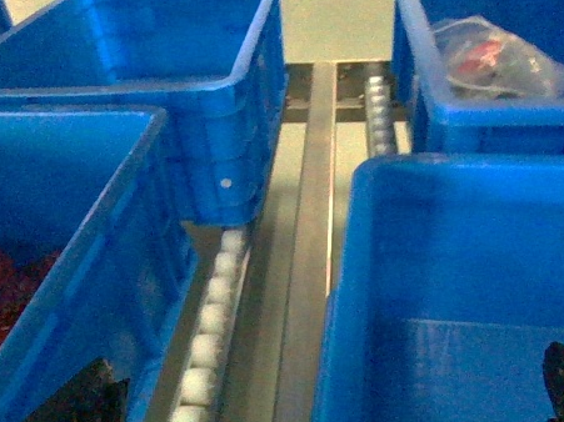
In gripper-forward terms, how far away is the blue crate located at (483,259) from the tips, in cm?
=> Approximately 24.1 cm
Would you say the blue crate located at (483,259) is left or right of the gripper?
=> Right
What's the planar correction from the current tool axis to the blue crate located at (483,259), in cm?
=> Right 14.0 cm / down 11.9 cm
